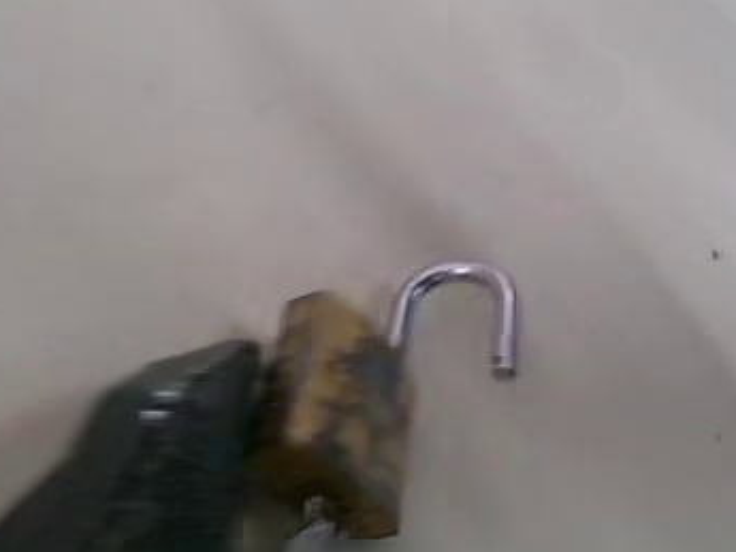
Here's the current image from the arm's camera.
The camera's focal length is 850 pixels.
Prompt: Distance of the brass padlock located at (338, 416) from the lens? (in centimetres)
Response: ~9.5cm.

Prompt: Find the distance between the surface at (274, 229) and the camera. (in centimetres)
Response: ~12.2cm.

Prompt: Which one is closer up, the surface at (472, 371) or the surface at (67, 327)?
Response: The surface at (67, 327).

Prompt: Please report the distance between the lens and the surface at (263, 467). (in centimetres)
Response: ~9.3cm.

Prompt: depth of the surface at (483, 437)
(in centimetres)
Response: ~12.5cm.

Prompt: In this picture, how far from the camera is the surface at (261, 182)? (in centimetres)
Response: ~12.4cm.

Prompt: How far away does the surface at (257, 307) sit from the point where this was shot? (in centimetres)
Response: ~11.3cm.

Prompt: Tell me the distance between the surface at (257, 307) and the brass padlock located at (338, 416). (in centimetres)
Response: ~2.4cm.

